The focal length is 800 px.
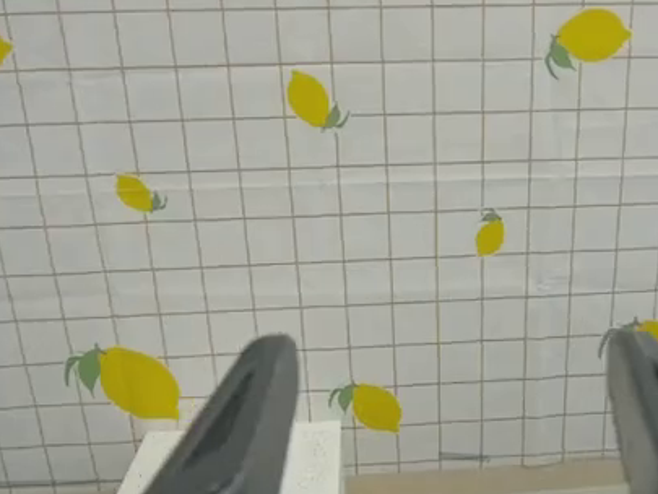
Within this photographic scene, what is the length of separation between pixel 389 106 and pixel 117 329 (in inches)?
14.93

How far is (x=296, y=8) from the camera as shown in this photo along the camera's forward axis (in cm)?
79.6

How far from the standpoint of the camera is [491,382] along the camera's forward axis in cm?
91.1

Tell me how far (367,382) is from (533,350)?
0.195 m

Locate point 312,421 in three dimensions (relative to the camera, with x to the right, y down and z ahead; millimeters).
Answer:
(-19, 202, 922)

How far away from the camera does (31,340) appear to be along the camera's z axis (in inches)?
35.63

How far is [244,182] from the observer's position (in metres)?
0.847

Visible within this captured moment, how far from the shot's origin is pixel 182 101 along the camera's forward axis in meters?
0.825

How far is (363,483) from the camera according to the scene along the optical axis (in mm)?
956

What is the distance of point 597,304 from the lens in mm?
878

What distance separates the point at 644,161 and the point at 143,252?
21.20 inches

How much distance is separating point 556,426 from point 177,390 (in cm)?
44.4

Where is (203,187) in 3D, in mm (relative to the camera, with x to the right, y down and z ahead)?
(-127, -60, 850)

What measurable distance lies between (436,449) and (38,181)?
527mm

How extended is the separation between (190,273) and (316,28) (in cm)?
28.7

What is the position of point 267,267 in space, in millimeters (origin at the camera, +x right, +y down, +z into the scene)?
(-66, 22, 875)

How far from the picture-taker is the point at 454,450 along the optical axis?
94.0 centimetres

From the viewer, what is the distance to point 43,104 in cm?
82.8
